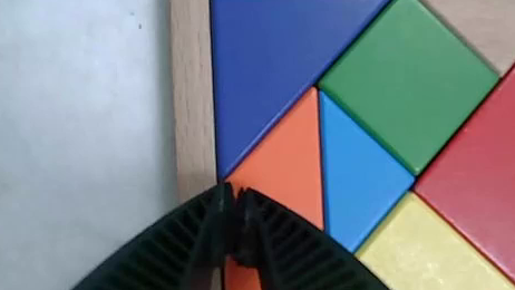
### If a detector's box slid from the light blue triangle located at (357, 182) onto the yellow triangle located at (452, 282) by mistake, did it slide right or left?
right

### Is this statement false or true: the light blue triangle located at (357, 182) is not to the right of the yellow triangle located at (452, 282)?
true

